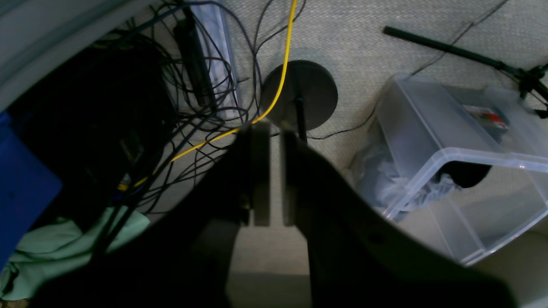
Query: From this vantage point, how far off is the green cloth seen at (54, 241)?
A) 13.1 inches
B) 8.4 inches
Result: A) 13.1 inches
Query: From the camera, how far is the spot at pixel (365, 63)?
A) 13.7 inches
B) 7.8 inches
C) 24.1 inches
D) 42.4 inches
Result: C) 24.1 inches
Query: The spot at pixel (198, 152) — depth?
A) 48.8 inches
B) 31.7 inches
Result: B) 31.7 inches
